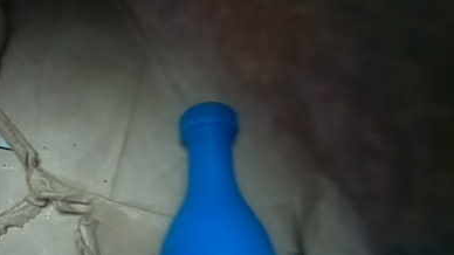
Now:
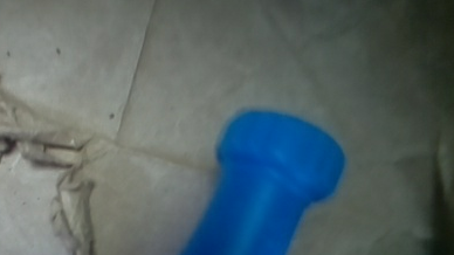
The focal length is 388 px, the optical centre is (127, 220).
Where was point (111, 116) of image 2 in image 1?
[105, 182]
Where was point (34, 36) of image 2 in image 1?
[59, 137]
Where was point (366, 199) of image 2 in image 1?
hidden
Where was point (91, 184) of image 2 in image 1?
[97, 222]
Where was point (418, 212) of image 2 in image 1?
[287, 235]
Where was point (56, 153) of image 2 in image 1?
[75, 206]
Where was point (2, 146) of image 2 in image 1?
[42, 203]
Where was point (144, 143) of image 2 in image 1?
[125, 199]
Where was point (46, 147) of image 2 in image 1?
[69, 203]
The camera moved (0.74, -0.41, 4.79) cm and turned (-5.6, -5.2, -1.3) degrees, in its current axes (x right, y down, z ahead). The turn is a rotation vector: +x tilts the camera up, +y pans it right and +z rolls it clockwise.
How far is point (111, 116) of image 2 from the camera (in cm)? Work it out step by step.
Match in image 1: (105, 182)
Lens distortion: small
With the camera's turn undone = (105, 182) rotated by (5.6, 5.2, 1.3) degrees = (142, 143)
Parallax in x = 142 - 111 = 31 px
Pixels from centre = 142 - 127 = 15 px
Depth = (focal length · move right - pixels from centre · move ahead) / parallax = (388 · 0.74 - 15 · 4.79) / 31 = (287.12 - 71.85) / 31 = 215.27 / 31 = 6.9 cm
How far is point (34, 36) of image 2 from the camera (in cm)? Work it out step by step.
Match in image 1: (59, 137)
Lens distortion: small
With the camera's turn undone = (59, 137) rotated by (5.6, 5.2, 1.3) degrees = (96, 96)
Parallax in x = 96 - 34 = 62 px
Pixels from centre = 96 - 127 = -31 px
Depth = (focal length · move right - pixels from centre · move ahead) / parallax = (388 · 0.74 - (-31) · 4.79) / 62 = (287.12 - (-148.49)) / 62 = 435.61 / 62 = 7.0 cm
